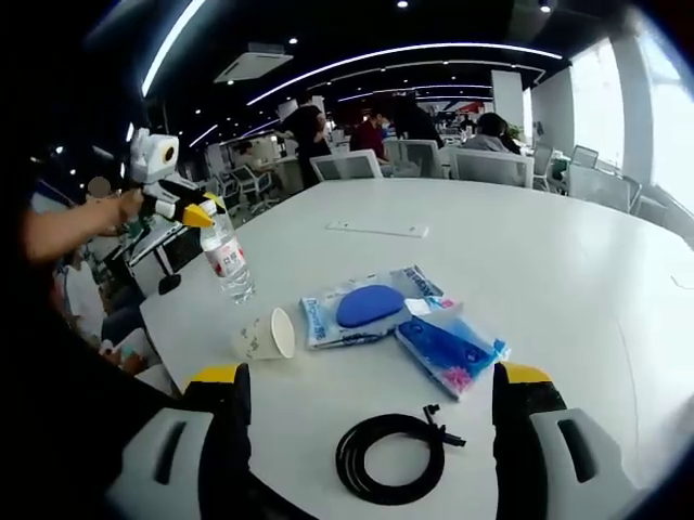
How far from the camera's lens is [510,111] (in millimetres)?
3441

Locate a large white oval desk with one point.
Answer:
(564,281)

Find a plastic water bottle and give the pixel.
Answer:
(229, 260)

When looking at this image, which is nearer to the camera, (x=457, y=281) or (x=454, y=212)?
(x=457, y=281)

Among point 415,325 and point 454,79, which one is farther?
point 454,79

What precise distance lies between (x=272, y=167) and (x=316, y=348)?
4.405 meters

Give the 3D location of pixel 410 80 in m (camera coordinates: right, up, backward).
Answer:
(1.177, 4.692, -4.389)

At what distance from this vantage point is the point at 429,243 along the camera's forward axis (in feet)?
1.820

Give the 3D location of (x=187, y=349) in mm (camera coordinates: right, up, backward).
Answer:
(-362, -173, -343)

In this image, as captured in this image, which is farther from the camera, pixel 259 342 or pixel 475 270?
pixel 475 270

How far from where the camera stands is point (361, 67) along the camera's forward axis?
3.907 meters

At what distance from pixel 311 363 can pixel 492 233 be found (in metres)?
0.550

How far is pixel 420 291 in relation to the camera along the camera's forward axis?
37.9cm

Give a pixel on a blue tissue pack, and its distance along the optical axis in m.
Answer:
[447, 347], 0.269 m

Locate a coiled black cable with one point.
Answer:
[390, 458]

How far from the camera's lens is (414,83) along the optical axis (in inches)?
174.91

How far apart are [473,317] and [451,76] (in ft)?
20.662

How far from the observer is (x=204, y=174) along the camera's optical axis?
13.094ft

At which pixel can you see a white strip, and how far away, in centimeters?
(377, 230), 65.4 centimeters

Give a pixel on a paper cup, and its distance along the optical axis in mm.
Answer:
[266,335], 294 mm

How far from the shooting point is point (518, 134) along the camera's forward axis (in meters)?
2.693

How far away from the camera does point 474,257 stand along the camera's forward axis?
478 mm

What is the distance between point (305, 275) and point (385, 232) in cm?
25.9
